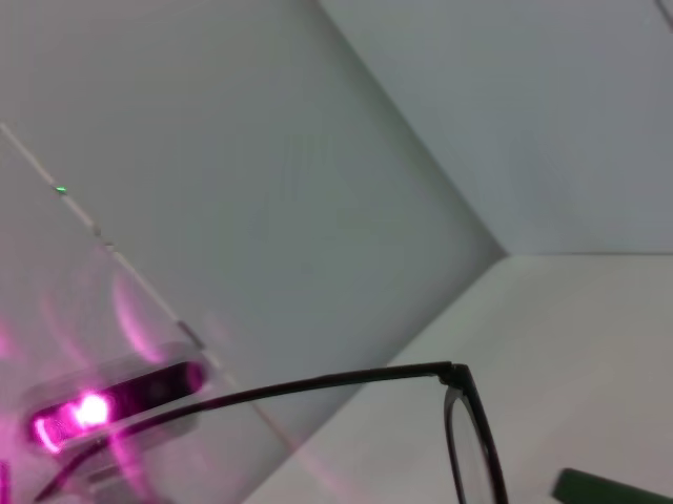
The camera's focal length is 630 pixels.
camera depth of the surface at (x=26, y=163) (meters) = 0.63
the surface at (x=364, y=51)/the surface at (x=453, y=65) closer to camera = surface at (x=453, y=65)
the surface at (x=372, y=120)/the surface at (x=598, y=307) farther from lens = surface at (x=372, y=120)
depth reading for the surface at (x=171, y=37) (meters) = 0.69
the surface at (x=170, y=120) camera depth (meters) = 0.67
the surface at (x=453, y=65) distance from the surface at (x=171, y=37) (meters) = 0.30
